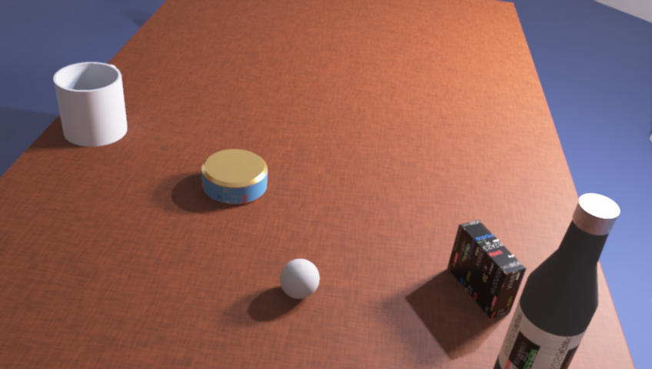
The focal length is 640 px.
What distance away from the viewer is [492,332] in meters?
0.681

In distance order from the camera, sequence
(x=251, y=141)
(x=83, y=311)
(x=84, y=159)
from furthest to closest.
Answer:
1. (x=251, y=141)
2. (x=84, y=159)
3. (x=83, y=311)

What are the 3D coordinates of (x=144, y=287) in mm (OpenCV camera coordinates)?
(-197, 111, 690)

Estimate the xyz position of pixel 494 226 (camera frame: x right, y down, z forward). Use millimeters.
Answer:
(220, 55, 828)

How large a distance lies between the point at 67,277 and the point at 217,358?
7.87 inches

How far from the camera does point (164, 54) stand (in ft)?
3.763

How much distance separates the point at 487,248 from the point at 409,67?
0.585 m

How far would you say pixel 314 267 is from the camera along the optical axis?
685mm

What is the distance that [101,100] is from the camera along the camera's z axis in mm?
862

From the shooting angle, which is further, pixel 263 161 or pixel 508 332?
pixel 263 161

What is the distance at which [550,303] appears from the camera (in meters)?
0.521

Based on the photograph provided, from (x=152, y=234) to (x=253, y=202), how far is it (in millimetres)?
136

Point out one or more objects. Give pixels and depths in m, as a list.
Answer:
- mug [91, 108]: 0.861 m
- ball [299, 278]: 0.669 m
- can [234, 176]: 0.809 m
- bottle [560, 294]: 0.515 m

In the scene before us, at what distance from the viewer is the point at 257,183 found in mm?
812

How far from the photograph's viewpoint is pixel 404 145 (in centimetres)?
96.9

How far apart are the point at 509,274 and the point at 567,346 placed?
0.127 m

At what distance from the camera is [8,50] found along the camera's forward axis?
2619 millimetres

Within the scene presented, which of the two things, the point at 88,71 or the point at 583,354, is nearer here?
the point at 583,354
